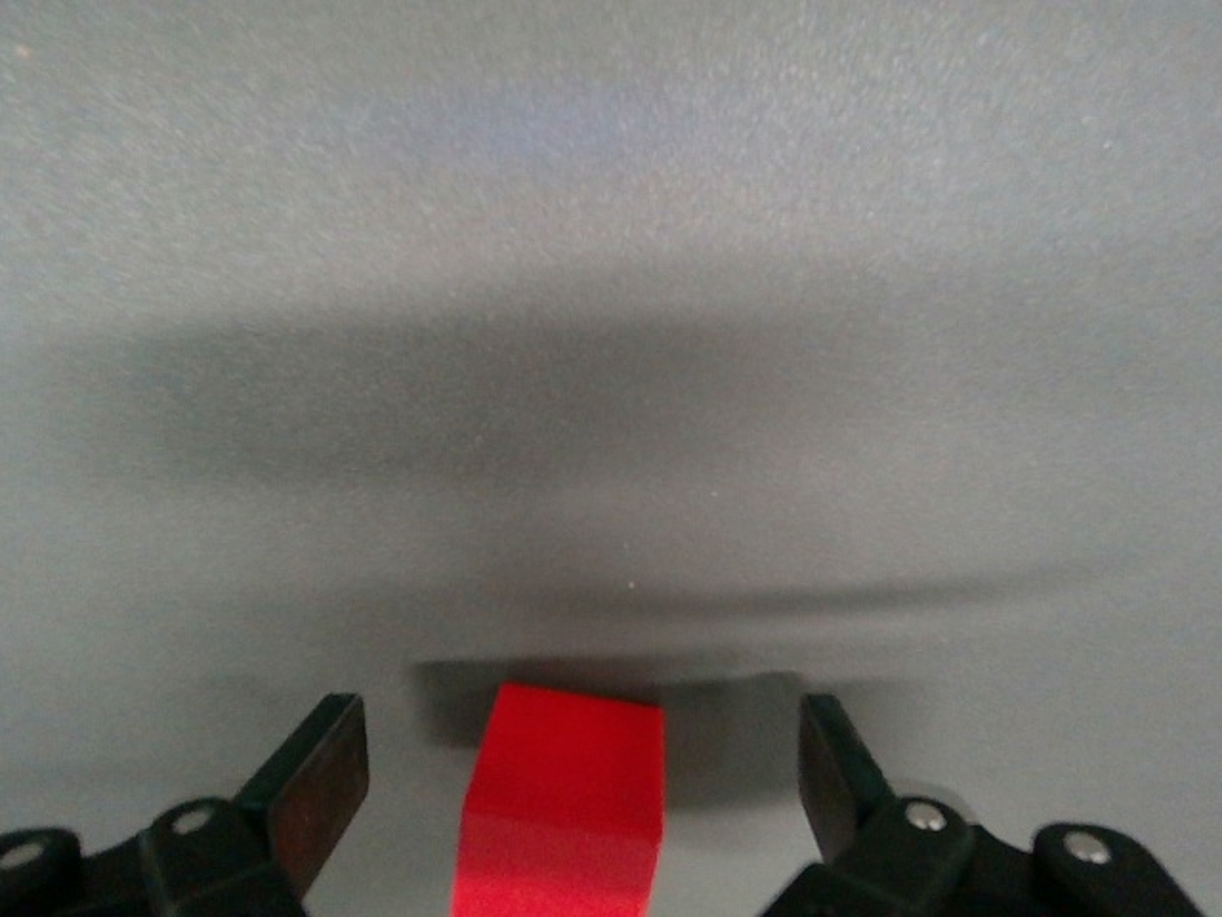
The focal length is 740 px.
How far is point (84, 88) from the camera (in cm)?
12.3
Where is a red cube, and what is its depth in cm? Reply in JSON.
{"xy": [566, 799], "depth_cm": 12.5}
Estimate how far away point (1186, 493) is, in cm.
13.6
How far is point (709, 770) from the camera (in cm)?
15.8
